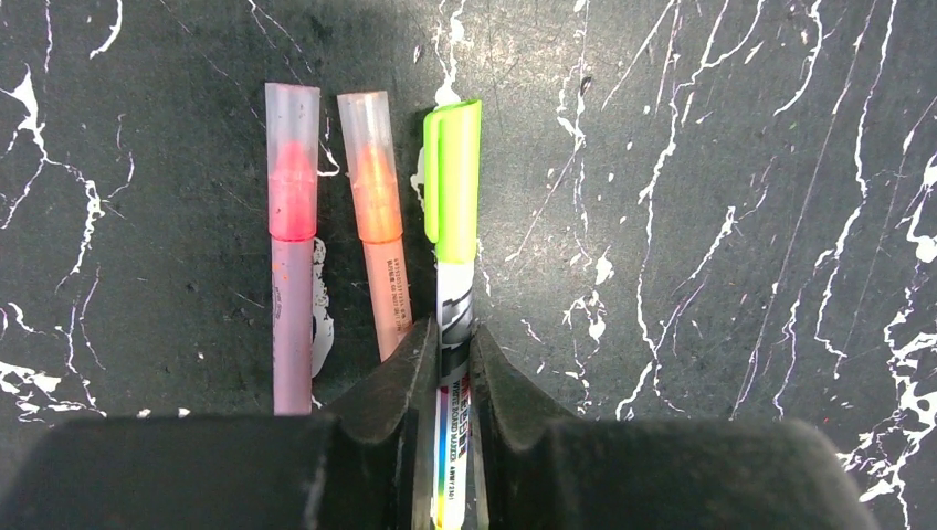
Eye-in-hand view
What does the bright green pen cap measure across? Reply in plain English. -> Probably around 1.3 cm.
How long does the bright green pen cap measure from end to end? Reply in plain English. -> My estimate is 4.0 cm.
